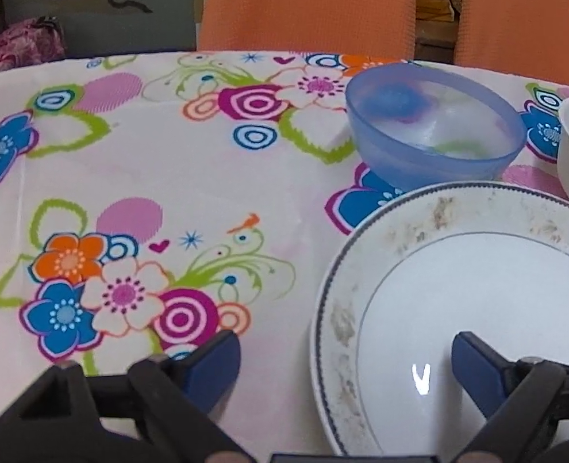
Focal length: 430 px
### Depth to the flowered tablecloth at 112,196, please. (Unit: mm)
I'd say 217 mm.

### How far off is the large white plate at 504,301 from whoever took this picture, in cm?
Roughly 16.5 cm from the viewpoint.

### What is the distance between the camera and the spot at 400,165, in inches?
Maybe 7.7 in.

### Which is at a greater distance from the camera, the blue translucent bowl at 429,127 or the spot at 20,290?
I think the blue translucent bowl at 429,127.

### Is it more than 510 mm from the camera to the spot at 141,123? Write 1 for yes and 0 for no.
0

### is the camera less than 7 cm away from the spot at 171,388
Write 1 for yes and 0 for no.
0

